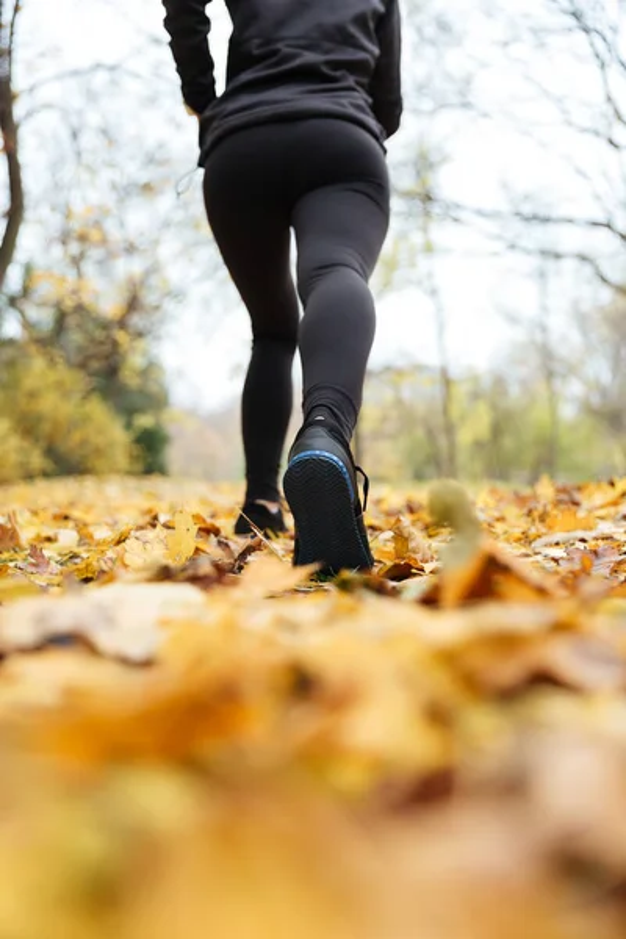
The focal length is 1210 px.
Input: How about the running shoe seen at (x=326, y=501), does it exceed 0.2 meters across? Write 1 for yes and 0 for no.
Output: 0
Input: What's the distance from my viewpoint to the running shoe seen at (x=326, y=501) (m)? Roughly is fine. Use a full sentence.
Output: Along the camera's viewing axis, the running shoe seen at (x=326, y=501) is 1.8 meters out.
